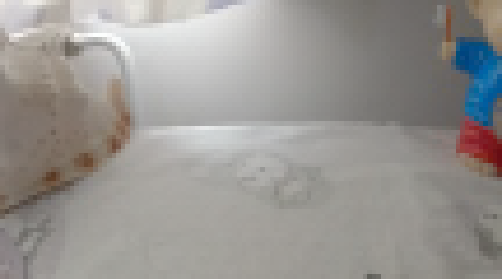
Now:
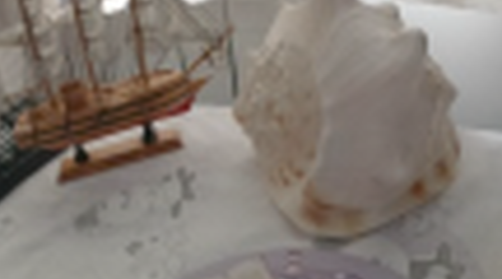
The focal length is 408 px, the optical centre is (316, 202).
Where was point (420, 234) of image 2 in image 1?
[42, 210]
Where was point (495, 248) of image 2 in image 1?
[87, 217]
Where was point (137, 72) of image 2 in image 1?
out of view
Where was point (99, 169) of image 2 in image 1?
out of view
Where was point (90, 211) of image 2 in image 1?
out of view
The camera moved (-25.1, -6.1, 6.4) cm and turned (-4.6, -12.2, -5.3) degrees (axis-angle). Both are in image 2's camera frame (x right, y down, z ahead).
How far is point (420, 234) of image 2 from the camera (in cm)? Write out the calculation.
In image 1: (42, 210)
Lens distortion: too large to triangulate
Depth: about 28.5 cm
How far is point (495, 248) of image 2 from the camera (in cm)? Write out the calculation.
In image 1: (87, 217)
Lens distortion: too large to triangulate
Depth: about 27.2 cm
